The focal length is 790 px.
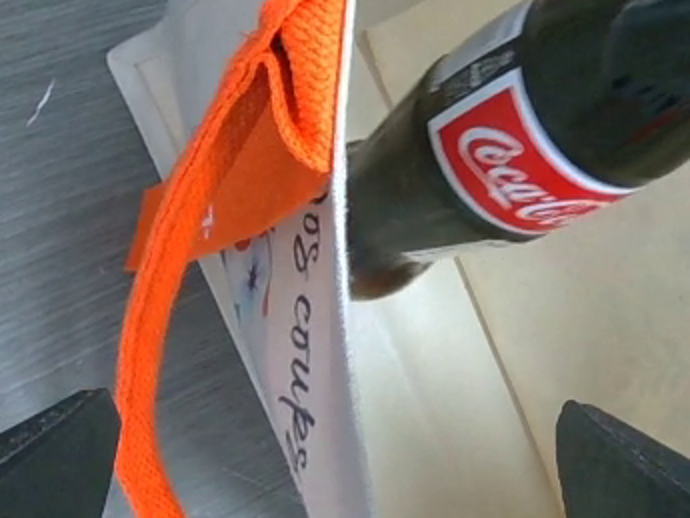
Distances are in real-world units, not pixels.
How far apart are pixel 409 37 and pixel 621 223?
13.5 cm

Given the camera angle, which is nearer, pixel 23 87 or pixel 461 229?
pixel 461 229

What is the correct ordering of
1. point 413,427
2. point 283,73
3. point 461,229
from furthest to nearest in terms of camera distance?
point 413,427
point 461,229
point 283,73

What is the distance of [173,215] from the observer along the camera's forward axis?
0.561ft

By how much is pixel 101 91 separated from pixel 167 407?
0.150 m

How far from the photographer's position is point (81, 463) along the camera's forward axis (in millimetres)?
128

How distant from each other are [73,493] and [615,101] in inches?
5.17

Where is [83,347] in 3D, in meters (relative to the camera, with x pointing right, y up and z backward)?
(-0.118, -0.040, -0.352)

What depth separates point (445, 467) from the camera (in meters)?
0.411

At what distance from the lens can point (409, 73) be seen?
0.402 meters

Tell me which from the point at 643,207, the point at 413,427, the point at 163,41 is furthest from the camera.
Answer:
the point at 413,427

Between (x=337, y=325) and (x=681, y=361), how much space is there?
0.246 metres

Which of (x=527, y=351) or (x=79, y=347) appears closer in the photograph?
(x=79, y=347)

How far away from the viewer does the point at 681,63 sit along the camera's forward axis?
0.147 metres

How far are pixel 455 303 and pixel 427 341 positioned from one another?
0.027 metres

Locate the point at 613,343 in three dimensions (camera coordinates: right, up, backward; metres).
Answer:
(0.128, -0.040, -0.371)

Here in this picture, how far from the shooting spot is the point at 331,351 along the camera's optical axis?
0.508 ft

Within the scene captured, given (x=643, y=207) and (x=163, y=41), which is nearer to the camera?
(x=643, y=207)

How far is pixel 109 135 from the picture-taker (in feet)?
1.211

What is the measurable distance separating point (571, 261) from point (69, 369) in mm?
240

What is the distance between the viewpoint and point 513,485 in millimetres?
419

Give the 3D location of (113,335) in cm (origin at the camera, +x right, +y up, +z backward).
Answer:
(-10.6, -3.5, -35.7)

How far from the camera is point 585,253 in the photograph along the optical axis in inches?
14.65
